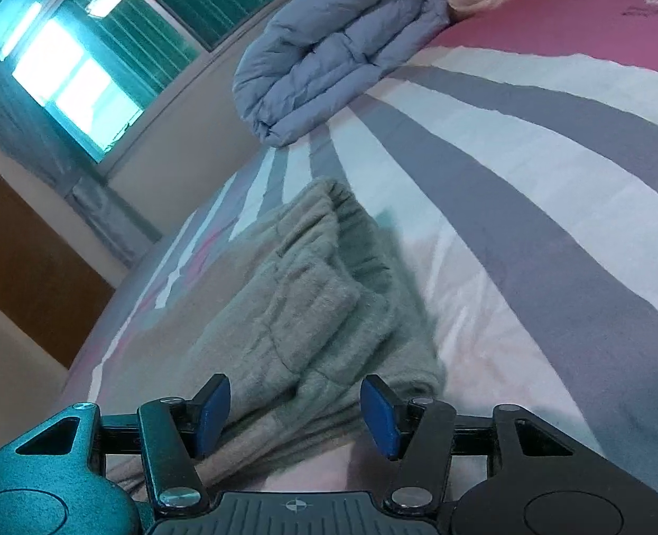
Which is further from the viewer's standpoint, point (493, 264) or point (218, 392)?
point (493, 264)

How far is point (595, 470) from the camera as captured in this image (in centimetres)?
5.5

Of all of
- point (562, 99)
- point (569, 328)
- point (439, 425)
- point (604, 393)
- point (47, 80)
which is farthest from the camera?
point (47, 80)

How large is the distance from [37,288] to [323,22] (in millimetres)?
2081

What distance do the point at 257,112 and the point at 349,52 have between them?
0.822 ft

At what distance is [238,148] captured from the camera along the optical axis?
161.5cm

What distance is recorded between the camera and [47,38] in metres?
1.342

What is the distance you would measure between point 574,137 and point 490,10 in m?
0.633

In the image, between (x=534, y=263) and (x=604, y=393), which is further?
(x=534, y=263)

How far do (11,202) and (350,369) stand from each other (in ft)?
7.386

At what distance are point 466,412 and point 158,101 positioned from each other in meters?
1.771

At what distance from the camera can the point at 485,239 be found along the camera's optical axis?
202 mm

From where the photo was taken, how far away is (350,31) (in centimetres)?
75.7

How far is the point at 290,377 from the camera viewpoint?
0.141m

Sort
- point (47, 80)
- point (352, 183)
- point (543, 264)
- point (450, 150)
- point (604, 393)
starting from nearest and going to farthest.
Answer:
point (604, 393)
point (543, 264)
point (450, 150)
point (352, 183)
point (47, 80)

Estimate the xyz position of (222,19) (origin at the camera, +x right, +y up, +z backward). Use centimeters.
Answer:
(-44.3, 109.6, -143.6)

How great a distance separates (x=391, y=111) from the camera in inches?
19.82

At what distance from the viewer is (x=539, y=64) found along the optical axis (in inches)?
12.15

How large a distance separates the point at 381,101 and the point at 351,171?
22.3 centimetres

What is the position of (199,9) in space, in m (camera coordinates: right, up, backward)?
(-0.544, 1.150, -1.405)

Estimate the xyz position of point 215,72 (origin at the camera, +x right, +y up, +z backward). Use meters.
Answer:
(-0.461, 0.829, -1.475)

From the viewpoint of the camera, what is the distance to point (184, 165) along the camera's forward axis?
1622 mm

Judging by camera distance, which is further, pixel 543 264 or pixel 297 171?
pixel 297 171
